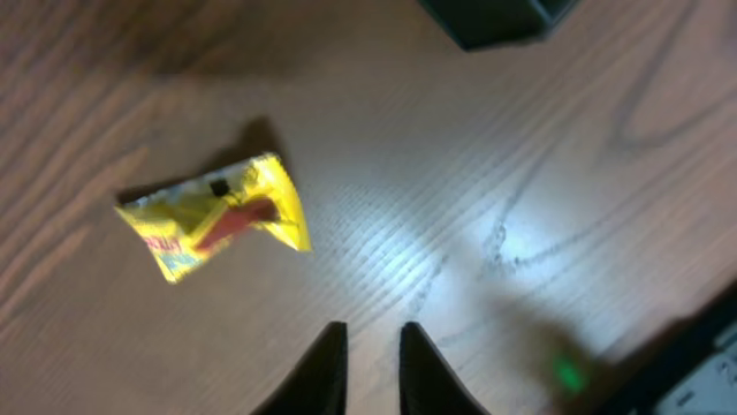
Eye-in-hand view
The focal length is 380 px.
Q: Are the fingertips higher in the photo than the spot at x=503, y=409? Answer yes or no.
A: Yes.
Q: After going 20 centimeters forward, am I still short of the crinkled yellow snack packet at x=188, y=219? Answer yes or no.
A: No
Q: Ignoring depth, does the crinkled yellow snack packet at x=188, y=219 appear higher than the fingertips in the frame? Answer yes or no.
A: Yes.
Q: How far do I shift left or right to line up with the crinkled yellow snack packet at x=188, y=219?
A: Looks like 9.4 centimeters left.
